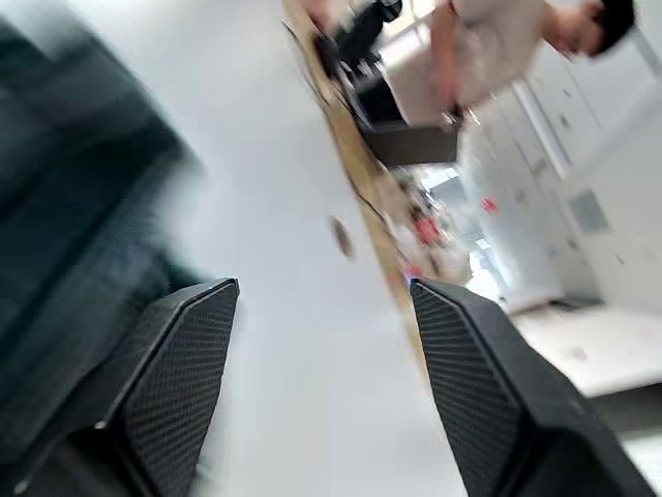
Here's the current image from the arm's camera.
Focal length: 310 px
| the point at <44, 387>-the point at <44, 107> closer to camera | the point at <44, 387> |
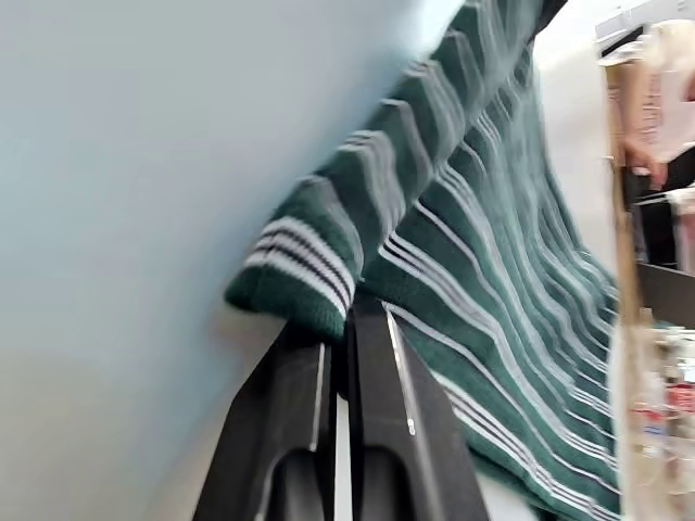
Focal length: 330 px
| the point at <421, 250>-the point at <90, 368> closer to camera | the point at <90, 368> |
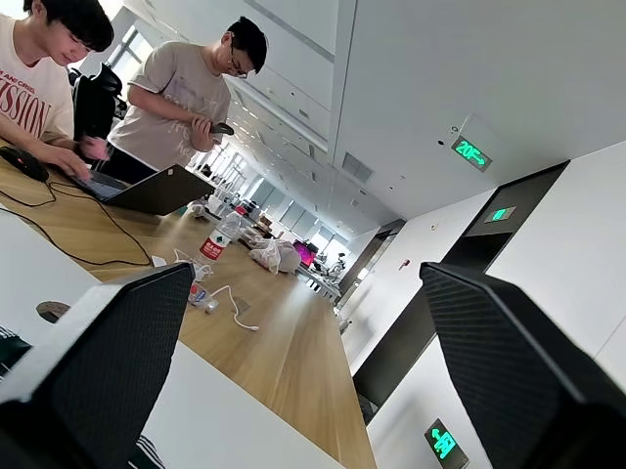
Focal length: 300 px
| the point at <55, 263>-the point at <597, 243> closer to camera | the point at <55, 263> |
